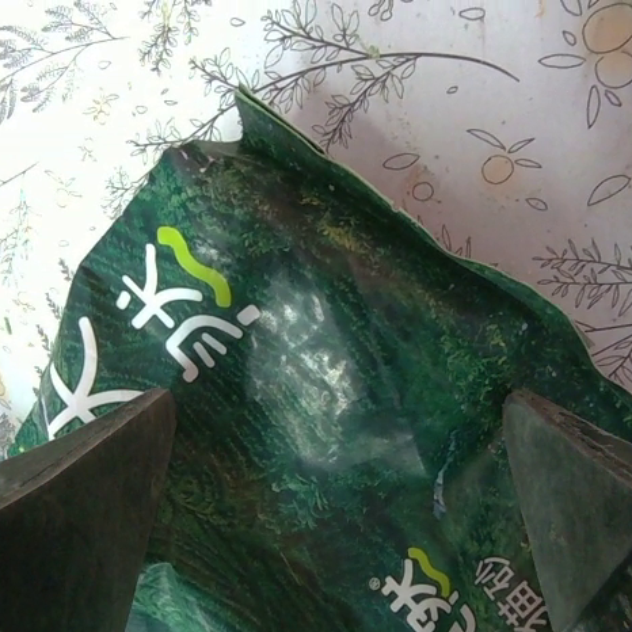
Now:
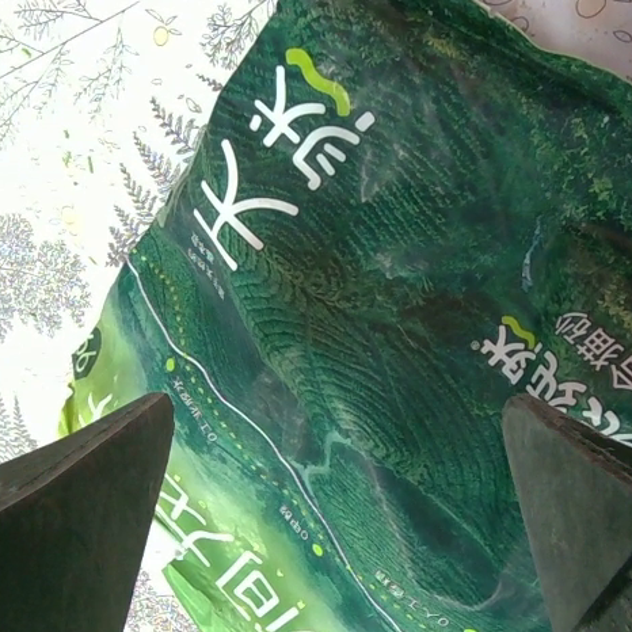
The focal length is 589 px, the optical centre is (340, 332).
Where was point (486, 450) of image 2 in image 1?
out of view
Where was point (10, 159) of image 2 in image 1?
out of view
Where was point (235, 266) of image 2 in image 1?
hidden
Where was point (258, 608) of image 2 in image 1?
out of view
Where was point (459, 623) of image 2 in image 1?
out of view
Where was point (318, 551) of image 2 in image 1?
out of view
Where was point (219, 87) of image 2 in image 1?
hidden
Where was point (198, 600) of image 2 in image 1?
out of view
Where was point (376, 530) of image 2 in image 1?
out of view
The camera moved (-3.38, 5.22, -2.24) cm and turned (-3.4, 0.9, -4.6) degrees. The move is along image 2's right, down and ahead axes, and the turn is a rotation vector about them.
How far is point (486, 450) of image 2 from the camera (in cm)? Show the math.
Same point in image 1: out of view, so can't triangulate
Estimated depth ≈ 17.9 cm
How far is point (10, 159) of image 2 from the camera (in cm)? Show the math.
Same point in image 1: out of view, so can't triangulate
Estimated depth ≈ 32.0 cm
